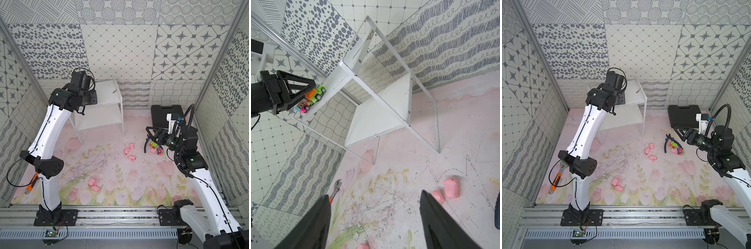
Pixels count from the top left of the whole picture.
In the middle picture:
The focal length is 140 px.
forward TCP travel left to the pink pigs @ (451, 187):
17 centimeters
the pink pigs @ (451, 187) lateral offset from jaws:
right 18 centimeters
